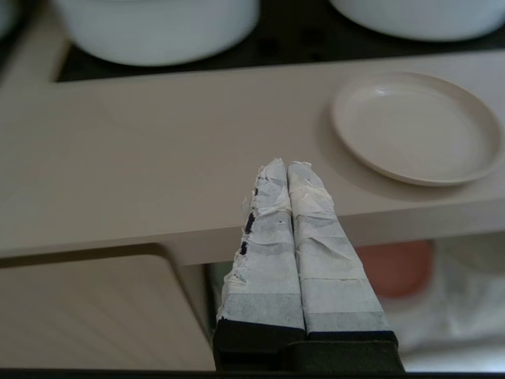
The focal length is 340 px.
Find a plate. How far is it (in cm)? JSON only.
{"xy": [418, 128], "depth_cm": 42.1}
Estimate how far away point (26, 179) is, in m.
0.379
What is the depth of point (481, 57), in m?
0.513
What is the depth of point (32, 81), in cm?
48.3
